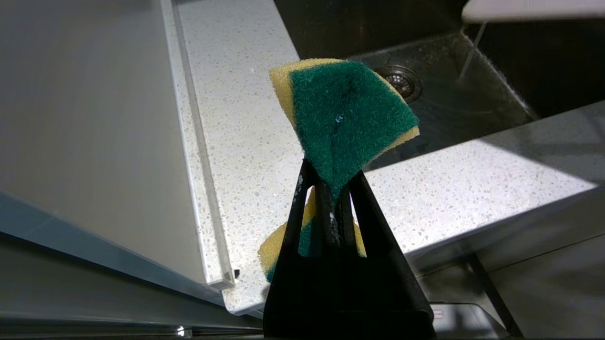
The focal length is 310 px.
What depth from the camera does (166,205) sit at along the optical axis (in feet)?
0.89

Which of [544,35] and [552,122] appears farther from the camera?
[544,35]

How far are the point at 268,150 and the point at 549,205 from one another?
321mm

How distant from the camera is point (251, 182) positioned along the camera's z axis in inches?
13.90

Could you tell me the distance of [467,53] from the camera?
75.9cm

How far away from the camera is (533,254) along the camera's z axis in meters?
0.75

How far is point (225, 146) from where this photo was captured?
379mm

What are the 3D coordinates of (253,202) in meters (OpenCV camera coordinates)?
(-0.054, 0.036, 0.341)

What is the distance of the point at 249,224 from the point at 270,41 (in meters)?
0.29

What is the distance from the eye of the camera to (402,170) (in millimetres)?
351

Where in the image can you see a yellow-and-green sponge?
(345, 117)

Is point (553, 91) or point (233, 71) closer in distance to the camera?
point (233, 71)

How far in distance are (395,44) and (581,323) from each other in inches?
30.24

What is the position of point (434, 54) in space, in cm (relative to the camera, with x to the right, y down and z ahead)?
(32.3, -28.4, 75.9)

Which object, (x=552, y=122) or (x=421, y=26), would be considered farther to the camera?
(x=421, y=26)

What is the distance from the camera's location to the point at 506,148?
360 millimetres

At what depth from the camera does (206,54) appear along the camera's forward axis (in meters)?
0.46

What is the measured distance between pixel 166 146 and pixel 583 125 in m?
0.48
